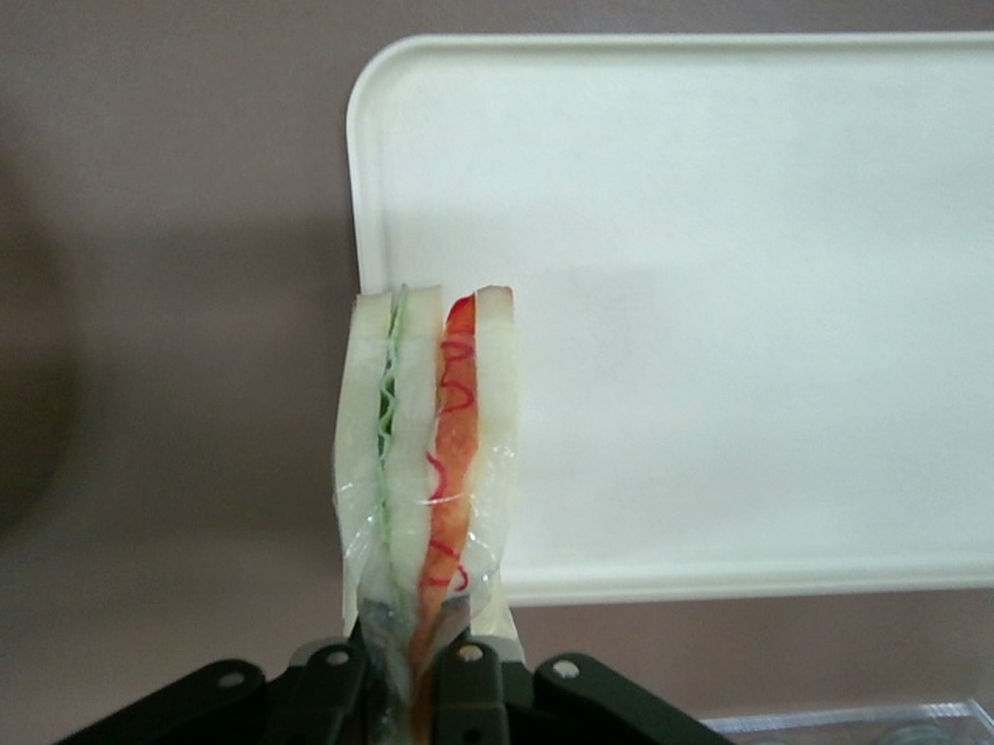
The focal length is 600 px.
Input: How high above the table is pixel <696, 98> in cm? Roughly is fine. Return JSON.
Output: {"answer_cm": 0}
